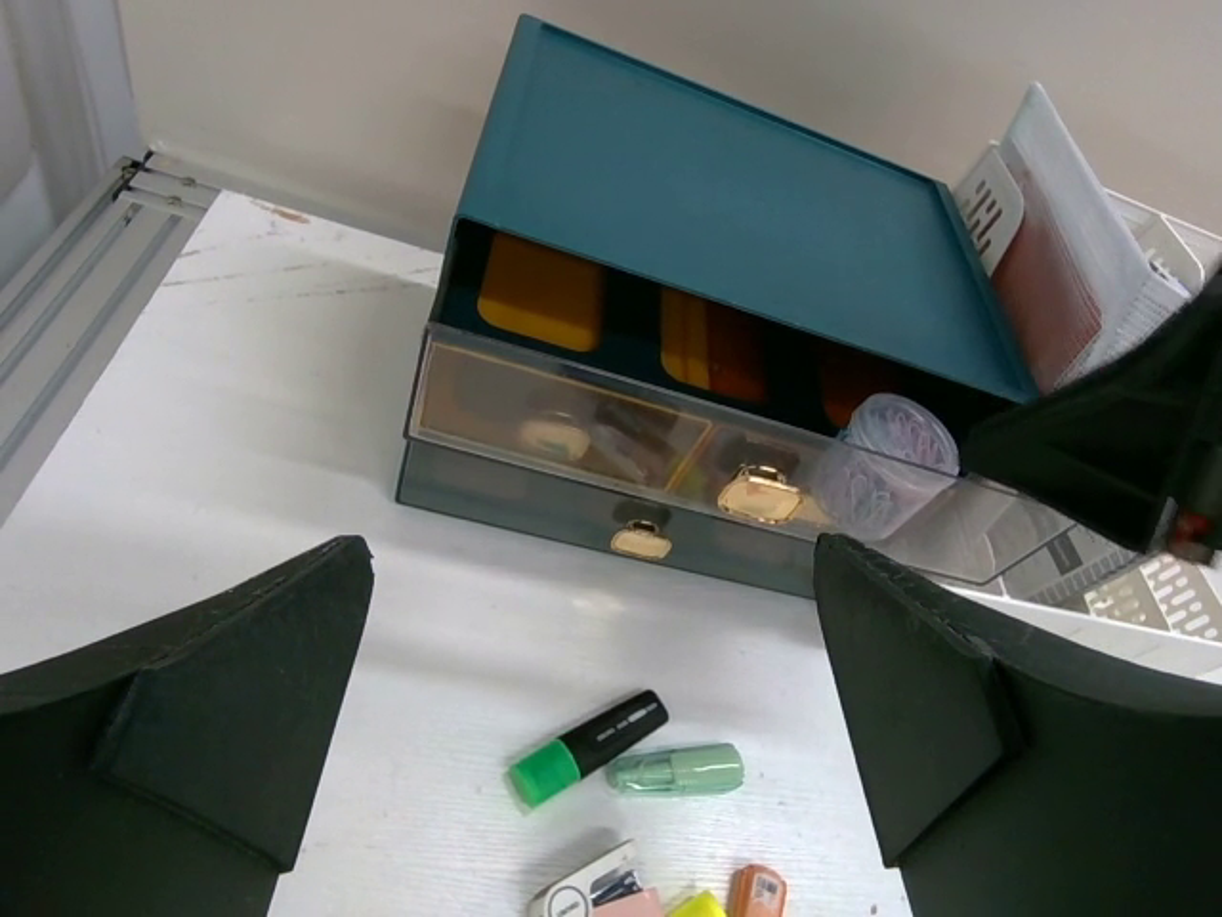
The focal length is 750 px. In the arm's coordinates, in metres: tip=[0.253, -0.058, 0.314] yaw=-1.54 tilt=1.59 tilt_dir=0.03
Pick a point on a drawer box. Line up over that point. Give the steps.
Drawer box: pixel (684, 277)
Spot straight below the gripper: (398, 877)
Offset right in the image ≈ 0.068 m
Offset up in the image ≈ 0.216 m
Image right, in the arm's axes = (cos(yaw), sin(yaw)) = (cos(-1.54), sin(-1.54)) = (0.031, -1.000)
Image up, in the arm's axes = (-sin(yaw), cos(yaw)) = (1.000, 0.031)
Move = offset right * image right + offset up * image up = 0.068 * (0.031, -1.000) + 0.216 * (1.000, 0.031) = (0.218, -0.061) m
Target = tip + move = (0.253, -0.058) + (0.218, -0.061) = (0.471, -0.119) m
Length of the move = sqrt(0.218^2 + (-0.061)^2) = 0.226 m
Lined up already (within 0.02 m)? 0.226 >= 0.02, so no
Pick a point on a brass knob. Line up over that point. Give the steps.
Brass knob: pixel (638, 539)
Spot straight below the gripper: (398, 877)
Offset right in the image ≈ 0.113 m
Offset up in the image ≈ 0.197 m
Image right, in the arm's axes = (cos(yaw), sin(yaw)) = (cos(-1.54), sin(-1.54)) = (0.031, -1.000)
Image up, in the arm's axes = (-sin(yaw), cos(yaw)) = (1.000, 0.031)
Move = offset right * image right + offset up * image up = 0.113 * (0.031, -1.000) + 0.197 * (1.000, 0.031) = (0.201, -0.107) m
Target = tip + move = (0.253, -0.058) + (0.201, -0.107) = (0.454, -0.165) m
Length of the move = sqrt(0.201^2 + (-0.107)^2) = 0.228 m
Lined up already (within 0.02 m)? 0.228 >= 0.02, so no
